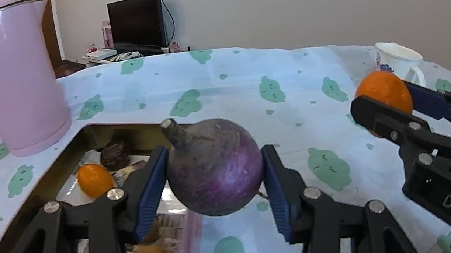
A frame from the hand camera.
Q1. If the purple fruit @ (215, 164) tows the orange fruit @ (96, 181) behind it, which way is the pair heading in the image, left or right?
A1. right

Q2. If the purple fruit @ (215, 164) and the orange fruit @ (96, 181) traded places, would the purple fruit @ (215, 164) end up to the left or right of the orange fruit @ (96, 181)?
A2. left

